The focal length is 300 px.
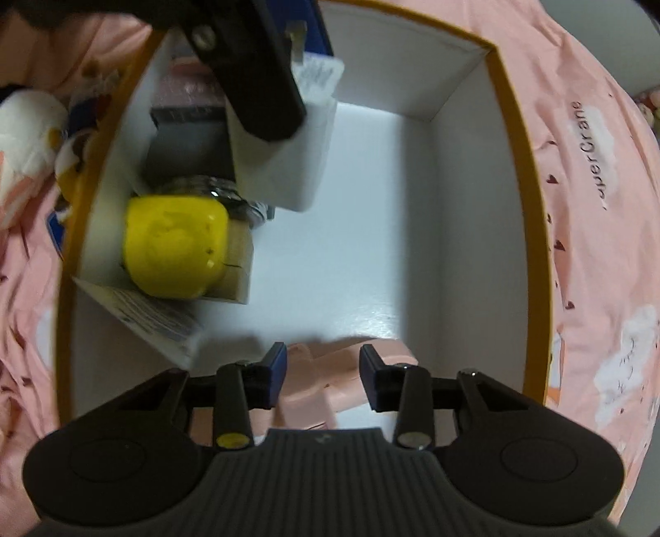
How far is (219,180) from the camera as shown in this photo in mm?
146

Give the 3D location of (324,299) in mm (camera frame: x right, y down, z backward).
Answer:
(0, 14, -214)

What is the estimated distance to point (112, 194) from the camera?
0.113 meters

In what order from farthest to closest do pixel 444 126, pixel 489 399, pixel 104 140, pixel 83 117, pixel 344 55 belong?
pixel 444 126
pixel 344 55
pixel 83 117
pixel 104 140
pixel 489 399

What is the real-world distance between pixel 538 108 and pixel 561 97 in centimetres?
9.7

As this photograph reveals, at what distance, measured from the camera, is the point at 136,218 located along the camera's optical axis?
0.128m

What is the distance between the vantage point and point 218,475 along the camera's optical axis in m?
0.044

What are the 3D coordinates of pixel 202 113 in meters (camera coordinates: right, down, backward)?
(-0.065, -0.087, -0.138)

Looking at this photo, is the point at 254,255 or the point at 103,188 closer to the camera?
the point at 103,188

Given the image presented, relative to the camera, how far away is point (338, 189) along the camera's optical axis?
0.228m

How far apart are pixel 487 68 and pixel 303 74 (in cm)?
16.6

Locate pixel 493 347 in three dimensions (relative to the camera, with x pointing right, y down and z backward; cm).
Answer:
(9.8, 4.0, -15.9)

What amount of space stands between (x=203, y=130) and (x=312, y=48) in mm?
83

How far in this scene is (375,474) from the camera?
0.045 m

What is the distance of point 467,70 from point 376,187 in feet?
0.408

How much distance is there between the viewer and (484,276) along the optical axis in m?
0.176

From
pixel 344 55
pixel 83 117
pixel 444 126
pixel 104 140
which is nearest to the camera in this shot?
pixel 104 140

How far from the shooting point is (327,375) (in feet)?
0.568

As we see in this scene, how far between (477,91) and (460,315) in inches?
6.40

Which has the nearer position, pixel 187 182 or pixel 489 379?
pixel 489 379

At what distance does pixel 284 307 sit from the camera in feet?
0.685

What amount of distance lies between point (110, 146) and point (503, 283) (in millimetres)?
213

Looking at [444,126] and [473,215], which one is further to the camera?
[444,126]
